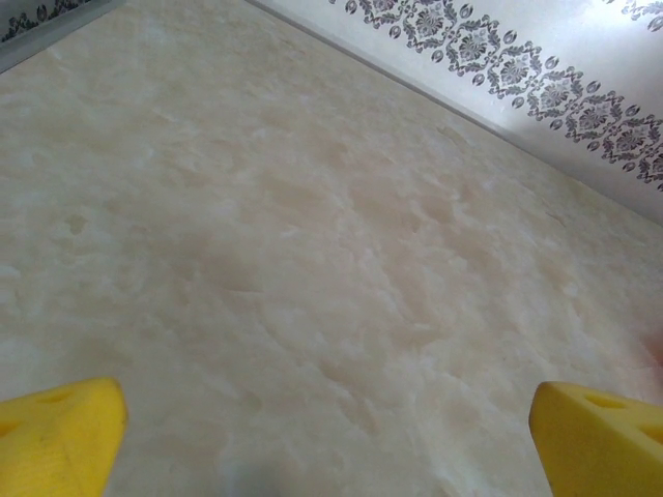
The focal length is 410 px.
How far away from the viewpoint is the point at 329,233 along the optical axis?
1.034 ft

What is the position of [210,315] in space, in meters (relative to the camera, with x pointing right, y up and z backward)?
(-0.067, -0.037, -0.240)

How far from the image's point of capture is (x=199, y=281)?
0.250 metres

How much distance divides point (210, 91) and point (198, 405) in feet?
0.881

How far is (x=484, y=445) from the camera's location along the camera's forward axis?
10.20 inches

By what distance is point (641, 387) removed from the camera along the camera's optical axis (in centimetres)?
35.2

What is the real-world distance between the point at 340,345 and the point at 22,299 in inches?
6.97

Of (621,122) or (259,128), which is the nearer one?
(259,128)

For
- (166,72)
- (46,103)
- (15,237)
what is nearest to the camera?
(15,237)

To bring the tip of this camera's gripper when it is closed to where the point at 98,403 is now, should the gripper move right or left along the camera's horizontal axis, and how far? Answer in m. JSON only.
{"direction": "left", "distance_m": 0.048}

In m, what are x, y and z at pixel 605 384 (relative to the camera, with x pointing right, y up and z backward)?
(0.234, -0.111, -0.336)

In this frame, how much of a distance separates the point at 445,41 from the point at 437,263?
0.976 feet

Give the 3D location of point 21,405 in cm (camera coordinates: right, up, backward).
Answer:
(-5.7, -2.9, -7.5)

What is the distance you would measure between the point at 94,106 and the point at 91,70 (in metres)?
0.042

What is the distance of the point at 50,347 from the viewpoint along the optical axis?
0.649 feet

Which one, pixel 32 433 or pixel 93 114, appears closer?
pixel 32 433

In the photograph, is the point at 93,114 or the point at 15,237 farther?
the point at 93,114

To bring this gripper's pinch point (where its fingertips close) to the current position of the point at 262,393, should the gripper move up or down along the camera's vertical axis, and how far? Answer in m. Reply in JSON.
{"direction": "down", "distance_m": 0.044}

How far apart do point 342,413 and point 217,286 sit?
107 mm

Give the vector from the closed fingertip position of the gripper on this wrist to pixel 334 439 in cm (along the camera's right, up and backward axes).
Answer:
(0.4, -7.0, -13.1)

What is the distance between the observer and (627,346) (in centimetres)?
37.8

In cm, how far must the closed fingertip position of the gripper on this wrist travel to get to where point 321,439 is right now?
14.6

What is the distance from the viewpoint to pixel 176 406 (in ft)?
0.671

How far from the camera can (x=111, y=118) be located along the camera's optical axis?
0.297m

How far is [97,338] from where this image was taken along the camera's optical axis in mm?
209

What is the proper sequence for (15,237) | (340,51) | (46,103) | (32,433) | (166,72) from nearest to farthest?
(32,433) → (15,237) → (46,103) → (166,72) → (340,51)

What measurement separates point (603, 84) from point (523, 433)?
42.2 centimetres
